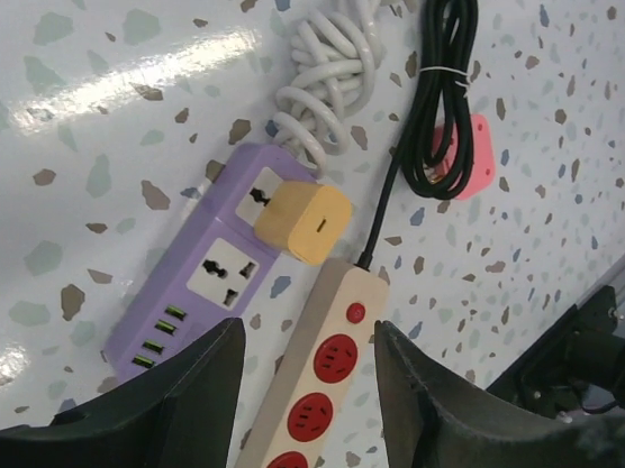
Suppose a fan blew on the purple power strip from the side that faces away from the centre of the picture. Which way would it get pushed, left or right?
Right
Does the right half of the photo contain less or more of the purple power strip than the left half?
Less
